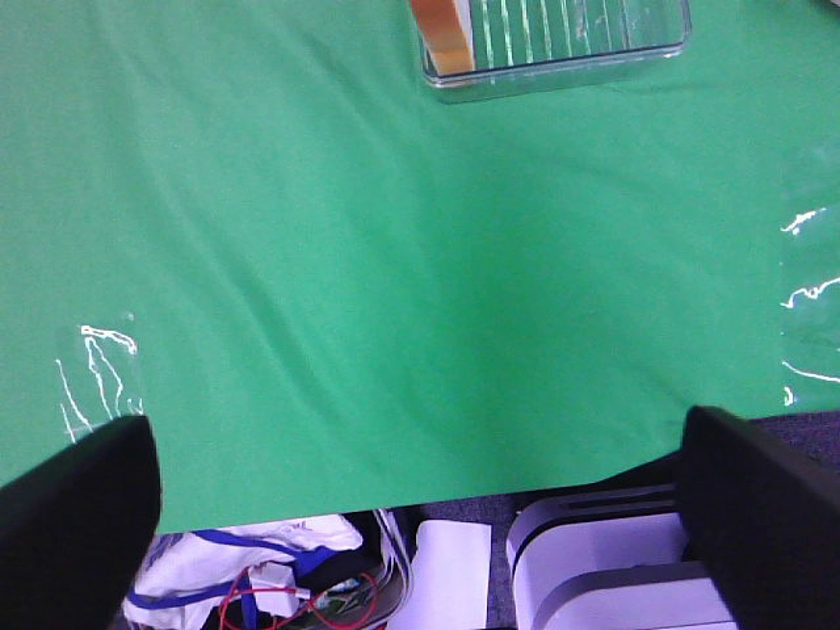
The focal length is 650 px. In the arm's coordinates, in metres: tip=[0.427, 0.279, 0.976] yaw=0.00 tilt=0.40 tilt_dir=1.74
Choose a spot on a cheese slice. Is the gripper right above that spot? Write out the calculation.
Cheese slice: at (444, 22)
Where the gripper would land: (438, 358)
Offset right in the picture ~ 0.001 m
Offset up in the picture ~ 0.160 m
Picture right, in the arm's axes = (cos(yaw), sin(yaw)) = (cos(0.00), sin(0.00)) = (1.000, 0.000)
Picture up, in the arm's axes = (-sin(yaw), cos(yaw)) = (0.000, 1.000)
Move = offset right * picture right + offset up * picture up = 0.001 * (1.000, 0.000) + 0.160 * (0.000, 1.000) = (0.001, 0.160) m
Goal = tip + move = (0.427, 0.279) + (0.001, 0.160) = (0.428, 0.439) m
Length of the move = sqrt(0.001**2 + 0.160**2) = 0.160 m
Lined up (within 0.02 m)? 0.160 >= 0.02, so no
